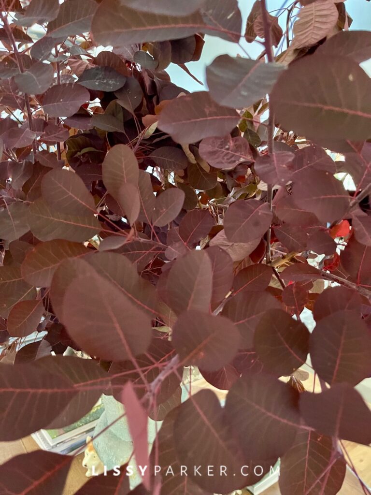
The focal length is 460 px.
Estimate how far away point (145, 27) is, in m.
0.506
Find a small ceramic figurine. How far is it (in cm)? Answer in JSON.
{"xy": [92, 459], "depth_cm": 131.6}
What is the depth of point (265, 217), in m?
0.585
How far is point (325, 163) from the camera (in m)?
0.609
